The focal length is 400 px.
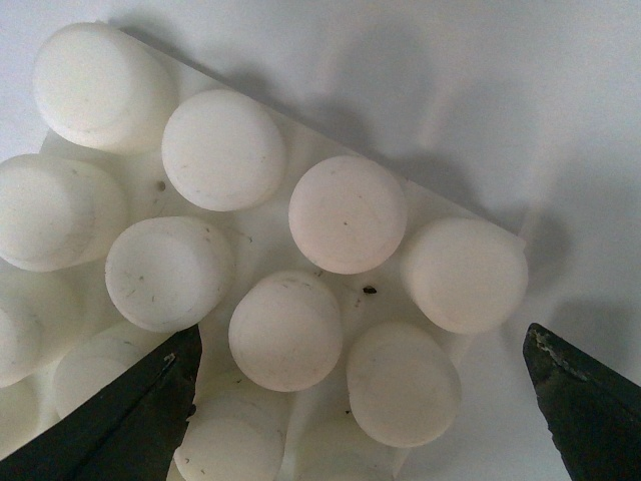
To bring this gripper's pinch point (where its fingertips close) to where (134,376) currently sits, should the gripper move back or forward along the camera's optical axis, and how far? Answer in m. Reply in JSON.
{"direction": "back", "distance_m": 0.024}

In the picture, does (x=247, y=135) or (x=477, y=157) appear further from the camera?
(x=477, y=157)

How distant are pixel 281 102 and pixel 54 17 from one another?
66 mm

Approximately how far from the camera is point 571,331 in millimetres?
117

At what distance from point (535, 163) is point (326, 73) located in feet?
0.21

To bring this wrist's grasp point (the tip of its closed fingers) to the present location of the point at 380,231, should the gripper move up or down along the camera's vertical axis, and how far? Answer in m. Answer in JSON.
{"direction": "up", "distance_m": 0.025}

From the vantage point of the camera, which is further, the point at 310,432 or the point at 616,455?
the point at 310,432

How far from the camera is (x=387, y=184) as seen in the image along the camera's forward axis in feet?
0.28

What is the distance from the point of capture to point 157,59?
0.330 ft

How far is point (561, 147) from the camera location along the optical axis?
0.11 m

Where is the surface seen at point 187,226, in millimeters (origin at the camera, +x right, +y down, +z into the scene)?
(-30, -4, 90)

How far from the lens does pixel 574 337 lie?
117 millimetres

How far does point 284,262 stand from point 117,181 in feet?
0.16

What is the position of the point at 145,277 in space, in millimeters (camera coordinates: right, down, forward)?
(-39, 7, 88)

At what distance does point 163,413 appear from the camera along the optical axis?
0.08 metres

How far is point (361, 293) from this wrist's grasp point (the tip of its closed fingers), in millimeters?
12

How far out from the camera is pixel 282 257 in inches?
4.22

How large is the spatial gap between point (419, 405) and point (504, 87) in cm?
8.7

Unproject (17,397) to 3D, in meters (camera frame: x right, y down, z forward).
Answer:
(-0.084, 0.042, 0.109)

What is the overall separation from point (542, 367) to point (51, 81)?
0.13 metres

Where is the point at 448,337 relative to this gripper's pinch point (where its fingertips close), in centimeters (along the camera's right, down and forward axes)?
(2.7, 0.3, 0.9)

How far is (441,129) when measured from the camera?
0.11 m

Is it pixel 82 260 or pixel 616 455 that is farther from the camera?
pixel 82 260

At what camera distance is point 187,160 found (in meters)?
0.09
